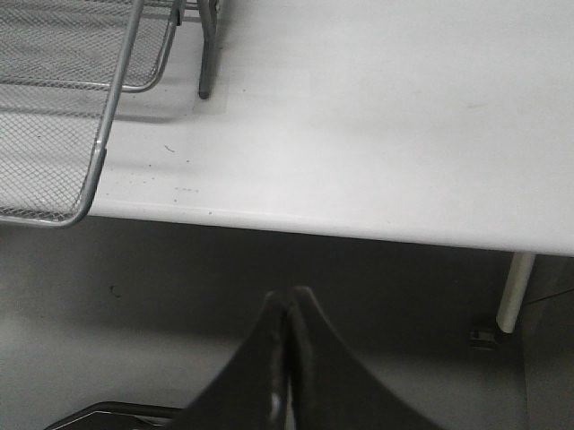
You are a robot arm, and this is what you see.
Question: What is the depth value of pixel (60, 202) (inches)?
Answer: 15 inches

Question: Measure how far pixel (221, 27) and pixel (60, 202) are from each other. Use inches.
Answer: 9 inches

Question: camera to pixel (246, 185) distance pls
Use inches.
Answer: 15 inches

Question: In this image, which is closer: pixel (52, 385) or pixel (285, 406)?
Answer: pixel (285, 406)

